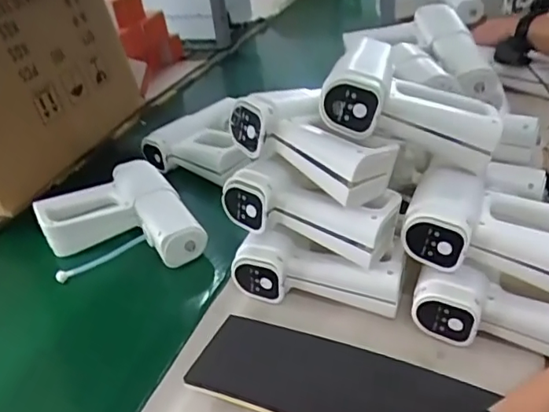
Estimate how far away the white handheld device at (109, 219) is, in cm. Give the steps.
Edge pixels: (39, 227), (203, 227)
Actual size ≈ 21.9 cm
Apparent size = 203 − 39 = 164 px
Focal length ≈ 540 px
Distance from the camera = focal length × actual size ÷ apparent size = 540 × 21.9 ÷ 164 = 72.1 cm
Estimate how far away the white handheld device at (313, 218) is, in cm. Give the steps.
Edge pixels: (223, 184), (394, 235)
Actual size ≈ 19.0 cm
Apparent size = √((394 − 223)² + (235 − 184)²) = 178 px
Distance from the camera = focal length × actual size ÷ apparent size = 540 × 19.0 ÷ 178 = 57.6 cm
